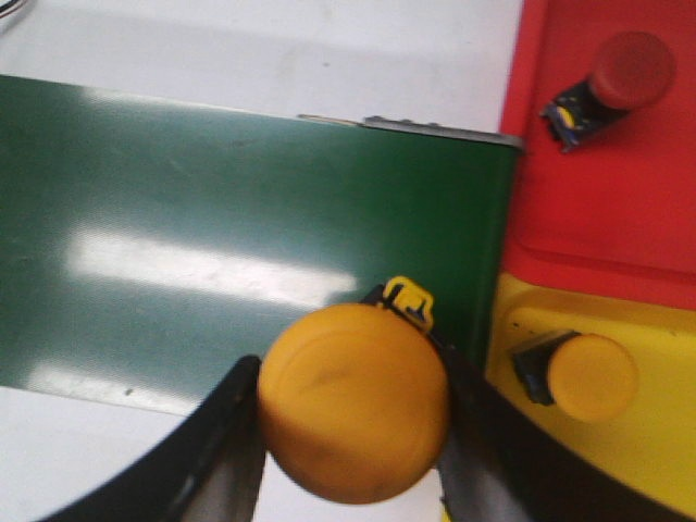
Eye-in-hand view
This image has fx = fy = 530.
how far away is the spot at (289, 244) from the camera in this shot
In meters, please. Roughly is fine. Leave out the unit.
0.26
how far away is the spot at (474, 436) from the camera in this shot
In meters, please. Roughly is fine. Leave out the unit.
0.08
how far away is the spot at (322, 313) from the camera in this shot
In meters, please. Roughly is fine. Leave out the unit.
0.11
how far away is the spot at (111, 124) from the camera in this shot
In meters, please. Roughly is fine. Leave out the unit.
0.27
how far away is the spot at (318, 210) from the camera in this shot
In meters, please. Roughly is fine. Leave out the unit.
0.26
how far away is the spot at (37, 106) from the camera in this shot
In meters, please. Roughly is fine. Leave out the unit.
0.27
